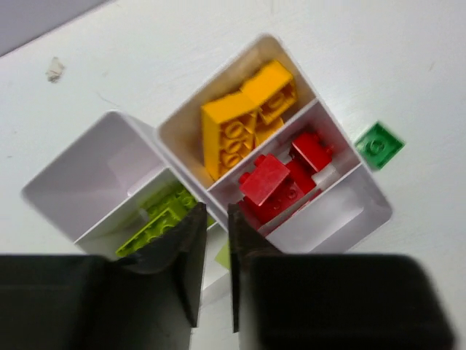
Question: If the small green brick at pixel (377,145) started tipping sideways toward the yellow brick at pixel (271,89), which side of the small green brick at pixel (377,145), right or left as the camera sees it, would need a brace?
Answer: left

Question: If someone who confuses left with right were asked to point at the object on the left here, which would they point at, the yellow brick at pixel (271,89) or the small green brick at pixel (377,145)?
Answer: the small green brick

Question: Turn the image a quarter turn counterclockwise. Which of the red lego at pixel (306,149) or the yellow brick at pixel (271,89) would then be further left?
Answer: the yellow brick

